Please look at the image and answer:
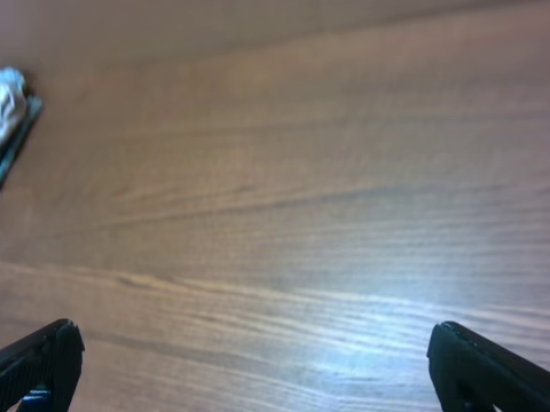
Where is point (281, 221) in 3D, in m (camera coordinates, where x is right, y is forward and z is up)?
(0.007, 0.422, -0.018)

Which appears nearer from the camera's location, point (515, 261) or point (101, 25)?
point (515, 261)

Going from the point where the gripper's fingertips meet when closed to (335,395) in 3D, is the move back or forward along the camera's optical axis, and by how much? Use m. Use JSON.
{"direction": "forward", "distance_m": 0.238}

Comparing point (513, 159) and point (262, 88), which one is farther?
point (262, 88)

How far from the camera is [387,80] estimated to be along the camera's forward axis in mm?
468

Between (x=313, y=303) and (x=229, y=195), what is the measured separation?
168 millimetres

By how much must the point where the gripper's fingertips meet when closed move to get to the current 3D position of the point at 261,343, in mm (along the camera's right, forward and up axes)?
(-8, 274, -103)

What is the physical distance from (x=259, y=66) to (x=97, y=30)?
0.896 feet

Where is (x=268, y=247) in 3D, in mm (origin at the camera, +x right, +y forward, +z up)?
(-8, 412, -46)

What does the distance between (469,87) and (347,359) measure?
328mm

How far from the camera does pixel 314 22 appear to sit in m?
0.523

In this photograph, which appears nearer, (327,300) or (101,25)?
(327,300)

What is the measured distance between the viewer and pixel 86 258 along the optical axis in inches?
18.69

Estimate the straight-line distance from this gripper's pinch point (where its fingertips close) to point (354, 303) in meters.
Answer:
0.286

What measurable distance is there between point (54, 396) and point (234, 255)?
33.9 centimetres

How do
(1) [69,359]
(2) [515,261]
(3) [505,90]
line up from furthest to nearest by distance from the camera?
(3) [505,90] > (2) [515,261] > (1) [69,359]

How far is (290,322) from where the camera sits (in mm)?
371

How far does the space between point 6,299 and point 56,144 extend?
0.256 metres

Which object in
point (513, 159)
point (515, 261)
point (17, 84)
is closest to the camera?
point (515, 261)

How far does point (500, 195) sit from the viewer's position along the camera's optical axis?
371 millimetres

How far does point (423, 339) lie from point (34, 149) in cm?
64.1

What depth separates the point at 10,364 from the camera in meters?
0.066

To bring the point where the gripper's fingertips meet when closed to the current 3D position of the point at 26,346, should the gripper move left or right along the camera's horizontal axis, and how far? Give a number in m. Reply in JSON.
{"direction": "left", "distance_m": 0.045}

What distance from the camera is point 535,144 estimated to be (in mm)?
383

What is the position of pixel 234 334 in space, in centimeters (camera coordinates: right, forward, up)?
(-4.2, 38.0, -13.2)

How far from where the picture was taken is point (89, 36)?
0.586 metres

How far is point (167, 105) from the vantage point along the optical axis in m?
0.560
